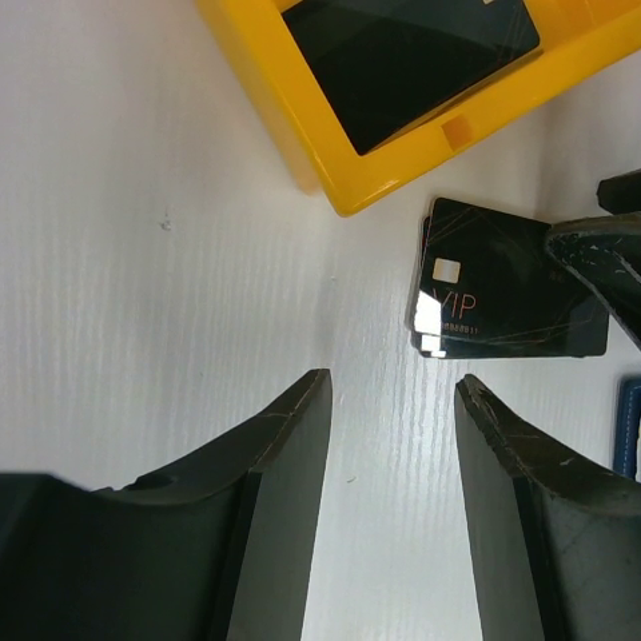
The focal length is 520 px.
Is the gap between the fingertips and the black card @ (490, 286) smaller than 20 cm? yes
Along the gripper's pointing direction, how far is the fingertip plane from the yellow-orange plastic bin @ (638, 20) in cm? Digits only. 6.8
